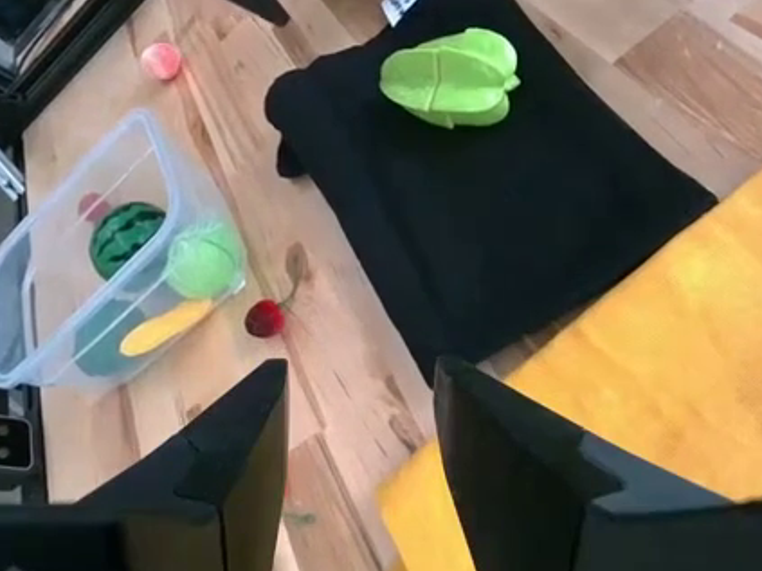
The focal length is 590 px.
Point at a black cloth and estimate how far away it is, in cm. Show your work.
Location: (505, 217)
Edges: (353, 247), (582, 84)
Size in the image = √((582 - 353)² + (247 - 84)²) = 281 px
Actual size ≈ 13.9 cm
Distance from the camera = focal length · actual size / size in the image = 590 · 13.9 / 281 = 29.2 cm
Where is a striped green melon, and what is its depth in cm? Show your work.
Location: (128, 227)
Edges: (93, 262), (150, 205)
Size in the image = √((150 - 93)² + (262 - 205)²) = 81 px
Actual size ≈ 5.2 cm
Distance from the camera = focal length · actual size / size in the image = 590 · 5.2 / 81 = 37.9 cm
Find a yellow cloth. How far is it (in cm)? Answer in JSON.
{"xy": [712, 368], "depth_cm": 21.0}
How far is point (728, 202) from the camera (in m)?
0.225
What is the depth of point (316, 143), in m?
0.353
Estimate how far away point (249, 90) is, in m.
0.457
